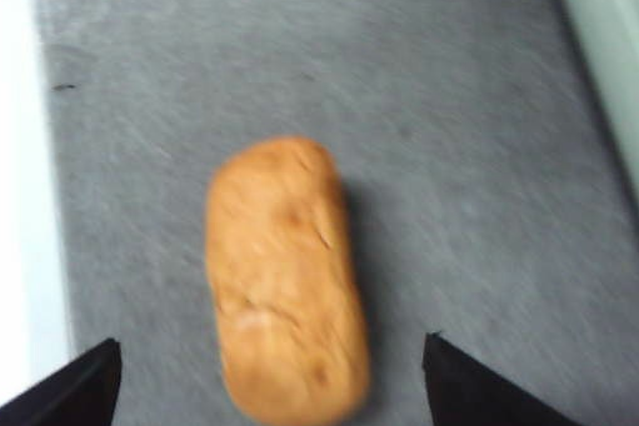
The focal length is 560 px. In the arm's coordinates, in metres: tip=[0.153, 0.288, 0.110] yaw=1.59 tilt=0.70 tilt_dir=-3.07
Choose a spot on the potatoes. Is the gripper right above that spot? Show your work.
Potatoes: at (288, 280)
Going straight down, the gripper lands at: (279, 370)
Gap right in the image: about 0.002 m
Gap up in the image: about 0.025 m
Image right, in the arm's axes = (cos(yaw), sin(yaw)) = (cos(1.59), sin(1.59)) = (-0.019, 1.000)
Image up, in the arm's axes = (-sin(yaw), cos(yaw)) = (-1.000, -0.019)
Move = gap right * image right + gap up * image up = 0.002 * (-0.019, 1.000) + 0.025 * (-1.000, -0.019) = (-0.025, 0.002) m
New position = tip + move = (0.153, 0.288) + (-0.025, 0.002) = (0.128, 0.290) m
Distance to move = sqrt((-0.025)^2 + 0.002^2) = 0.025 m
Lined up (within 0.02 m)? 0.025 >= 0.02, so no
